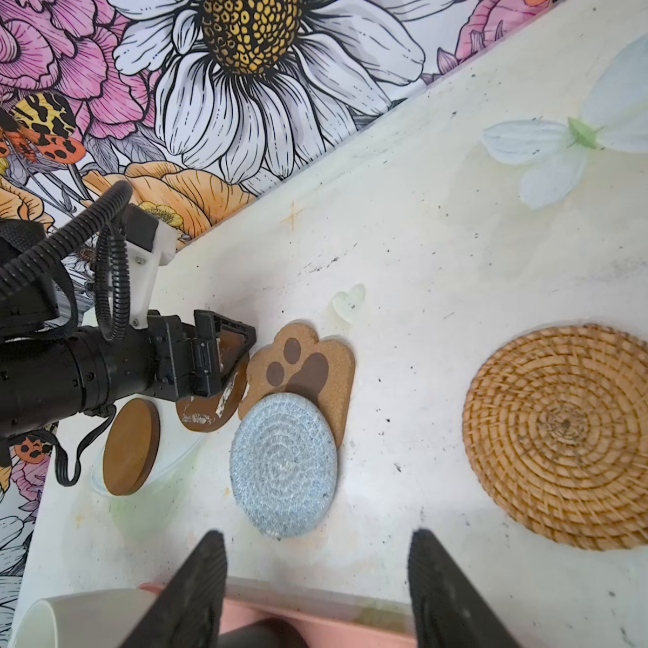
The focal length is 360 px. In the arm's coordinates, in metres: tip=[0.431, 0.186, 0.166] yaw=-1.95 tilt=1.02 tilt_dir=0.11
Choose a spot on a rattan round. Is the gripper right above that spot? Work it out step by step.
Rattan round: at (587, 435)
Where the gripper would land: (478, 522)
Gap right in the picture ≈ 0.062 m
Gap up in the picture ≈ 0.040 m
Picture right, in the arm's axes = (cos(yaw), sin(yaw)) = (cos(-1.95), sin(-1.95)) = (-0.370, -0.929)
Picture up, in the arm's axes = (-sin(yaw), cos(yaw)) = (0.929, -0.370)
Move = gap right × picture right + gap up × picture up = 0.062 × (-0.370, -0.929) + 0.040 × (0.929, -0.370) = (0.014, -0.072) m
New position = tip + move = (0.431, 0.186) + (0.014, -0.072) = (0.445, 0.114) m
Distance to move = √(0.014² + (-0.072)²) = 0.073 m
Lined up (within 0.02 m)? 0.073 ≥ 0.02, so no
